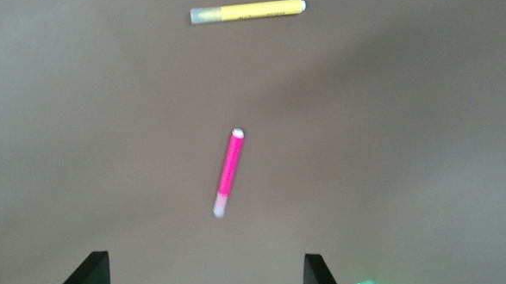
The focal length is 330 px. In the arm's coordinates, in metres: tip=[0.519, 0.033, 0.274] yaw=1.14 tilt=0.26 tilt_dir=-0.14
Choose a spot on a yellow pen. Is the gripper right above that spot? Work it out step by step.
Yellow pen: pixel (247, 11)
Spot straight below the gripper: (203, 106)
Error right in the picture ≈ 0.054 m
Error up in the picture ≈ 0.114 m
Picture right, in the arm's axes = (cos(yaw), sin(yaw)) = (cos(1.14), sin(1.14)) = (0.418, 0.909)
Picture up, in the arm's axes = (-sin(yaw), cos(yaw)) = (-0.909, 0.418)
Move = error right · picture right + error up · picture up = 0.054 · (0.418, 0.909) + 0.114 · (-0.909, 0.418) = (-0.081, 0.097) m
Goal = tip + move = (0.519, 0.033) + (-0.081, 0.097) = (0.438, 0.130) m
Length of the move = √((-0.081)² + 0.097²) = 0.126 m
Lined up (within 0.02 m)? 0.126 ≥ 0.02, so no
